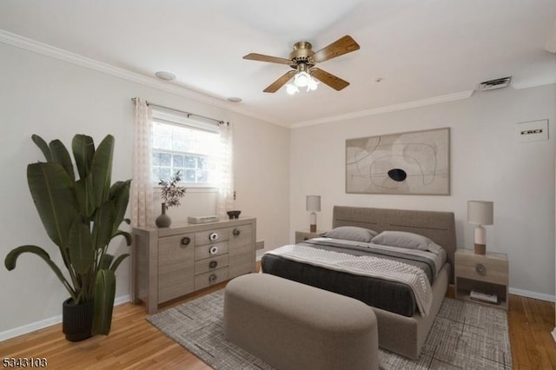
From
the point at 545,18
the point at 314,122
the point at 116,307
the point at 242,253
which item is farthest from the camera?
the point at 314,122

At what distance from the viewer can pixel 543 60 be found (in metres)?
2.62

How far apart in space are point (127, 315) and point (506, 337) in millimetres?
3571

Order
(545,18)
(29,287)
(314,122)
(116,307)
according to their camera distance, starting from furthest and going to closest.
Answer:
1. (314,122)
2. (116,307)
3. (29,287)
4. (545,18)

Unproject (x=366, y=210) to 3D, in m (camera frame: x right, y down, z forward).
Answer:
(1.41, 0.41, 4.14)

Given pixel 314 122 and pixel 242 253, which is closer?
pixel 242 253

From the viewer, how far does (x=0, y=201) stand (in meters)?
2.24

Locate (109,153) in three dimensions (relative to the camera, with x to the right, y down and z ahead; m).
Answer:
(-1.47, -0.27, 2.24)

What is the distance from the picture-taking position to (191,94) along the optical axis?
3.56 meters

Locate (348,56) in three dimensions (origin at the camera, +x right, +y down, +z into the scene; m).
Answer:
(0.69, -1.26, 2.54)

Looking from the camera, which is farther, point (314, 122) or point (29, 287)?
point (314, 122)

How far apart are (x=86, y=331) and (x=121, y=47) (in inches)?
101

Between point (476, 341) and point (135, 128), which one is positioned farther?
point (135, 128)

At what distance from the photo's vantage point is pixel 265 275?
2.39 meters

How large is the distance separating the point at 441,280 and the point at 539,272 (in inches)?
52.0

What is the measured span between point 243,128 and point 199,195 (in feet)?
4.57

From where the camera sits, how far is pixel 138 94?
3.10 metres

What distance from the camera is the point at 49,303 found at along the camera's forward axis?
2.47 meters

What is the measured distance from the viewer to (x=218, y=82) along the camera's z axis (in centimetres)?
321

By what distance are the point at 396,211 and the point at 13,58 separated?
4683mm

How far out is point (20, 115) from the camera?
91.9 inches

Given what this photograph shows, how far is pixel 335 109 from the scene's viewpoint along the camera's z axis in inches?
170

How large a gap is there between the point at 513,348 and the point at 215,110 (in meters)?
4.20
